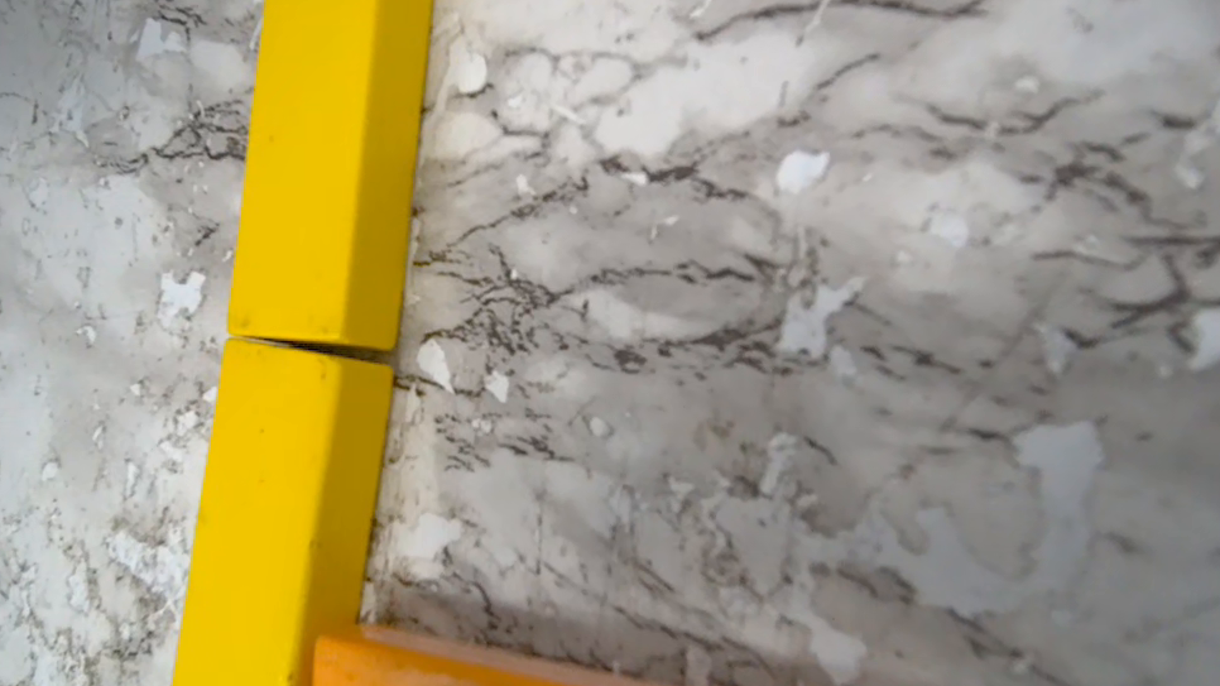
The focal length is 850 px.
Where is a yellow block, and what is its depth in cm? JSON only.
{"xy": [320, 260], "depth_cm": 14.4}
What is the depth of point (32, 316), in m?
0.219
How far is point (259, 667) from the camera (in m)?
0.143
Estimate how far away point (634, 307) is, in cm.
12.8
